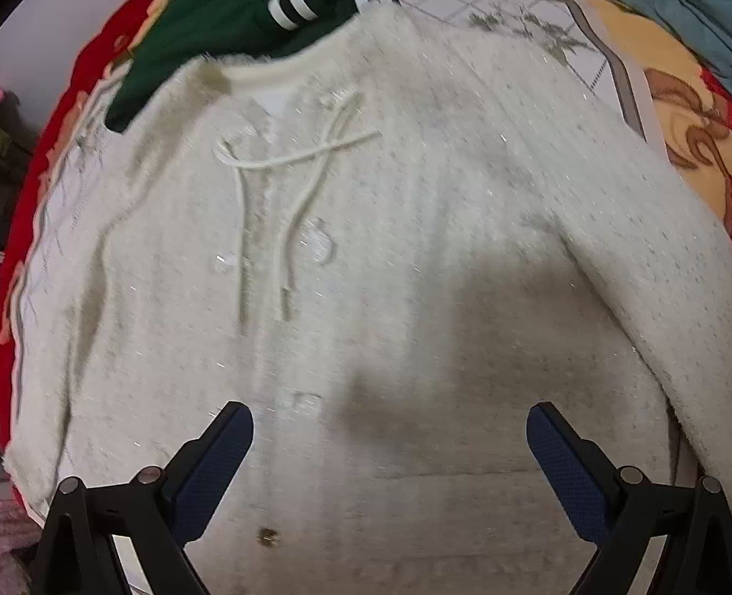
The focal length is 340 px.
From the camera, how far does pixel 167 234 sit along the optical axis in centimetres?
26.5

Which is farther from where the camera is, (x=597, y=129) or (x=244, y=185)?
(x=244, y=185)

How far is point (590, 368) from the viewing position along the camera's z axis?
168 millimetres

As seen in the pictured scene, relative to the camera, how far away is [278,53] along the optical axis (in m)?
0.26

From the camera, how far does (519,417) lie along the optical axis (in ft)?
0.58

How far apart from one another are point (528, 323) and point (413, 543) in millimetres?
157

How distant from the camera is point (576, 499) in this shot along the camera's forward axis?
0.07 metres

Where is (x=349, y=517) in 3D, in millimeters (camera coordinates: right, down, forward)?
(-12, 139, 180)

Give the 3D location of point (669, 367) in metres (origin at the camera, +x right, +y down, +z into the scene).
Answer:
(0.184, 0.042, 0.139)

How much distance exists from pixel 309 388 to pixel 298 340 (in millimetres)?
32

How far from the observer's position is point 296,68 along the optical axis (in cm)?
25.1

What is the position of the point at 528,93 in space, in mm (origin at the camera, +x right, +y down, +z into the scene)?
(118, -154, 196)

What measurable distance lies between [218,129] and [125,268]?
0.535 ft

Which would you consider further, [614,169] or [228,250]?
[228,250]

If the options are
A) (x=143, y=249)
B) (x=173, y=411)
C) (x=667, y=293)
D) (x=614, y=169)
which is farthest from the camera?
(x=143, y=249)

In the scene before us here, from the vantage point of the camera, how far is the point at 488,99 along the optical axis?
0.19 m

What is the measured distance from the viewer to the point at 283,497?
0.19 m

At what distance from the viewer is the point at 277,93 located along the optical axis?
10.36 inches

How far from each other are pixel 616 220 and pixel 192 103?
37.7cm

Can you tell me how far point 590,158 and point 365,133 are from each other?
16.6cm

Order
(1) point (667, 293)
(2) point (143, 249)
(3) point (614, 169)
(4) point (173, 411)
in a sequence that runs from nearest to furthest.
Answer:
(1) point (667, 293)
(3) point (614, 169)
(4) point (173, 411)
(2) point (143, 249)

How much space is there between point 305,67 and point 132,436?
1.209 ft
